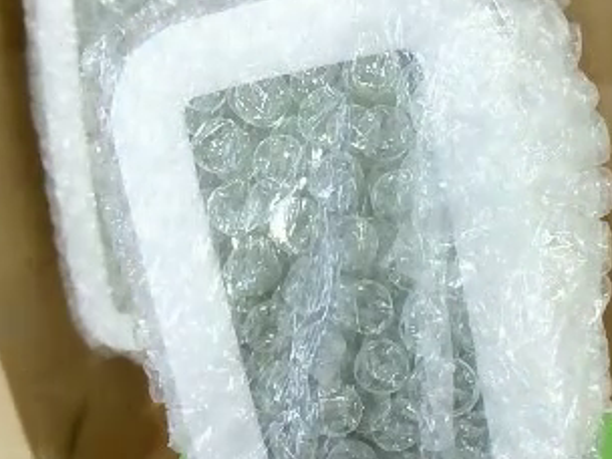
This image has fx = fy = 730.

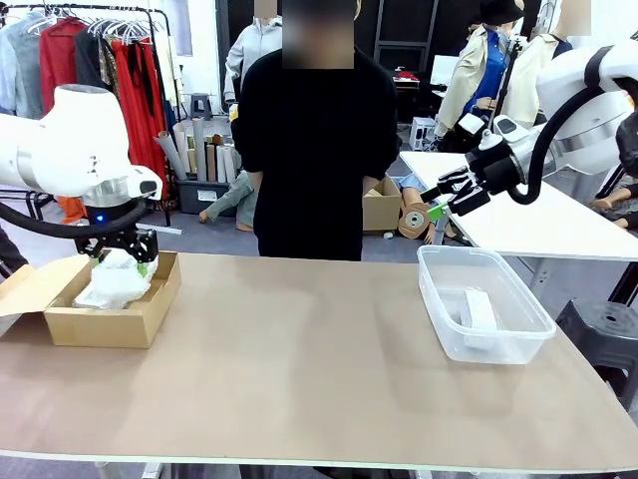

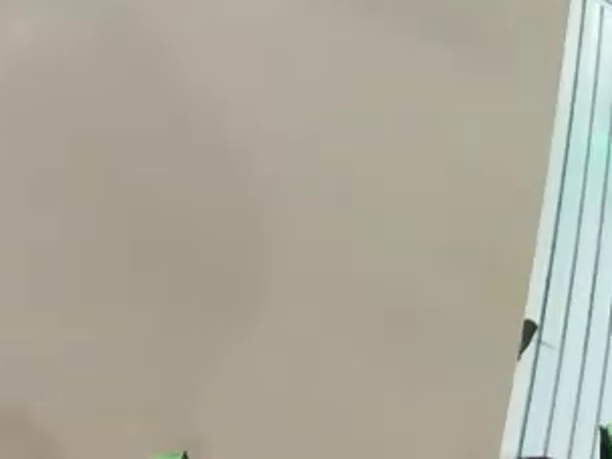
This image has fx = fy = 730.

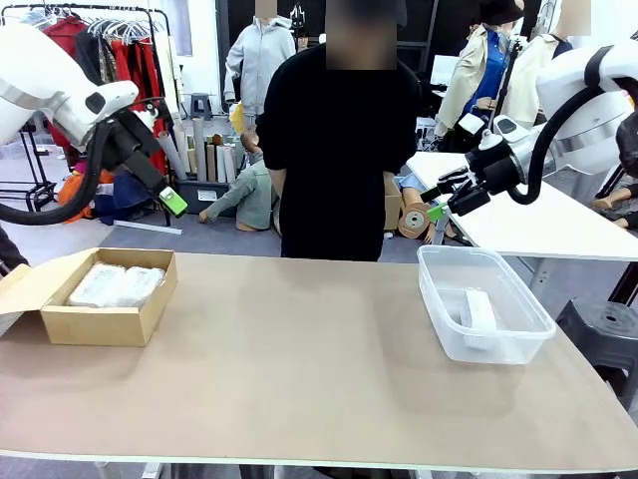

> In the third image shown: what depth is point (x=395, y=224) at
about 0.513 m
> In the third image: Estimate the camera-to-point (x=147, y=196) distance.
about 0.456 m
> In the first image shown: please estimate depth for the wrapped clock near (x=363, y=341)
about 0.118 m
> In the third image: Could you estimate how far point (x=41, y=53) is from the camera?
about 0.457 m
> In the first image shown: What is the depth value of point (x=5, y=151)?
about 0.229 m
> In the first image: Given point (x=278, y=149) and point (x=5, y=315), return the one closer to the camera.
point (x=278, y=149)
